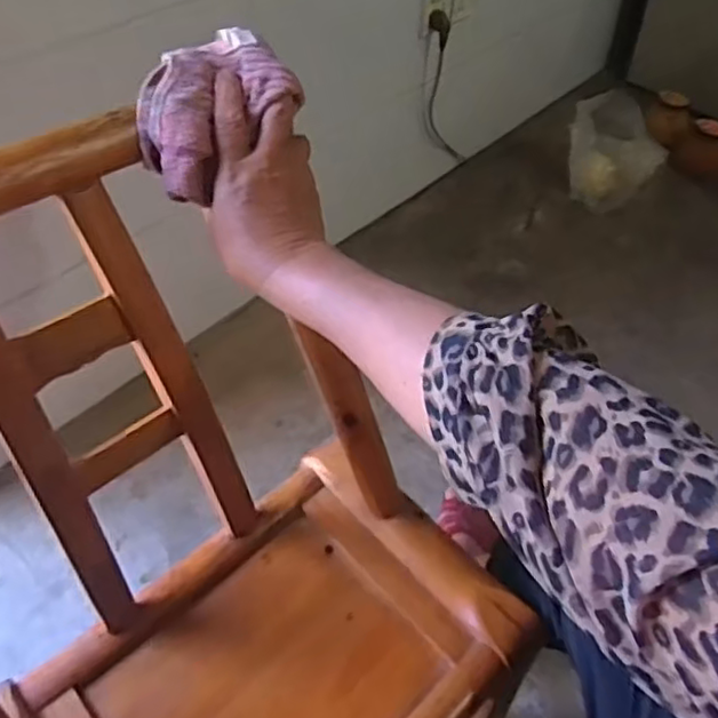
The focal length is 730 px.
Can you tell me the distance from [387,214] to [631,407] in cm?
120.3

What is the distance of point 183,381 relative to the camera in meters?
0.57

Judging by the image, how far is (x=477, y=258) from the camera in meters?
1.42

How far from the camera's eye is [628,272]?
138.2cm

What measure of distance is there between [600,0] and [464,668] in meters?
1.75

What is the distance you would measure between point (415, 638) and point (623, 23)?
181.5 centimetres

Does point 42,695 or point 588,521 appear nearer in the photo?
point 588,521

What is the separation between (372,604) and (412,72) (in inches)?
39.31

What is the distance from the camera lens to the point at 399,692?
61.9 centimetres

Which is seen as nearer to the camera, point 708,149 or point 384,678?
point 384,678

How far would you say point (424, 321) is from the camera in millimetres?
413

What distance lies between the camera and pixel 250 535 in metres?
0.69

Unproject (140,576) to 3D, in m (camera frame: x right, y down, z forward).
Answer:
(-0.269, 0.267, 0.997)

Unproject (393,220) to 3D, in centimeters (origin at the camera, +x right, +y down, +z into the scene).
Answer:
(7.6, -29.1, 147.7)

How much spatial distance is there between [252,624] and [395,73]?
3.312 feet

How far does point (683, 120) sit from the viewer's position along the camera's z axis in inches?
62.98

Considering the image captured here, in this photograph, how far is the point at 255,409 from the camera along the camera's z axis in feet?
4.21

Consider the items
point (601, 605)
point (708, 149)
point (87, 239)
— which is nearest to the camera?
point (601, 605)

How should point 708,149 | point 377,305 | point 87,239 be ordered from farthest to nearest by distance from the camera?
1. point 708,149
2. point 87,239
3. point 377,305

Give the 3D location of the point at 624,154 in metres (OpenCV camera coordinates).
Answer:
(0.570, -0.437, 1.457)

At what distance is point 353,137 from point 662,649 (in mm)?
1246

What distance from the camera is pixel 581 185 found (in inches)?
59.09

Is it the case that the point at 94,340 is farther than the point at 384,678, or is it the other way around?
the point at 384,678
